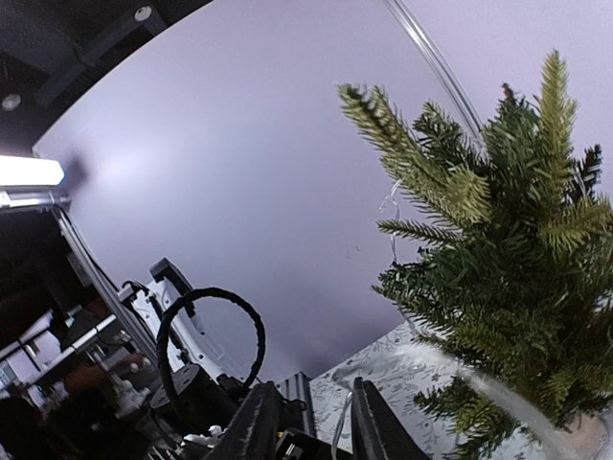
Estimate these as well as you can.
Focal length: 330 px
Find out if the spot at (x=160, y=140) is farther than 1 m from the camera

No.

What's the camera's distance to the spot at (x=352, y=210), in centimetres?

Seen from the camera, the spot at (x=352, y=210) lies at a depth of 76.5 cm.

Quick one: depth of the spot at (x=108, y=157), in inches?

The camera sees the spot at (x=108, y=157) at a depth of 27.5 in.

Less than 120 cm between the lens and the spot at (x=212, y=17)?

Yes.

